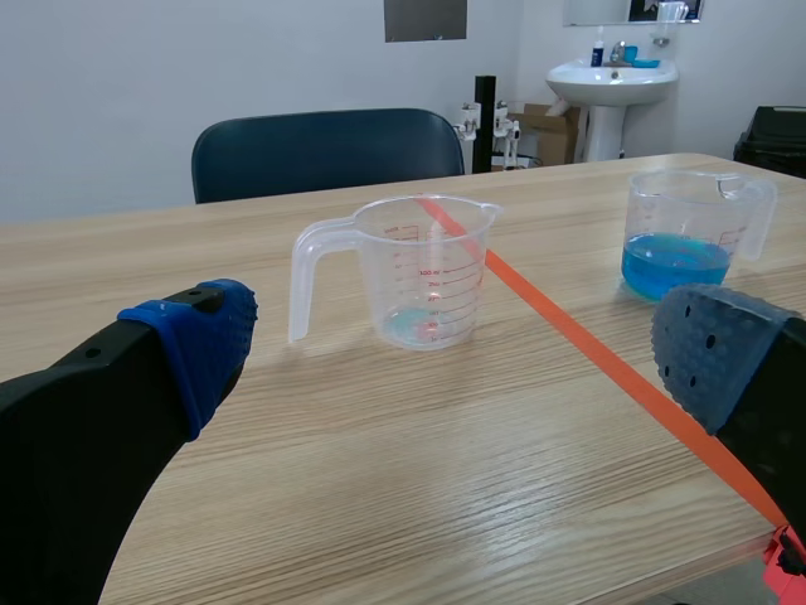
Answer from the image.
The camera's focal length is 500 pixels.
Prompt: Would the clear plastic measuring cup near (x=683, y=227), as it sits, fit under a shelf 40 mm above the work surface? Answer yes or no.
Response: no

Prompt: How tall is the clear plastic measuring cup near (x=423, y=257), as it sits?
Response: approx. 83 mm

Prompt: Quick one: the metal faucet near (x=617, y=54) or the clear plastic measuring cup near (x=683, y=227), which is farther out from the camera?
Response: the metal faucet

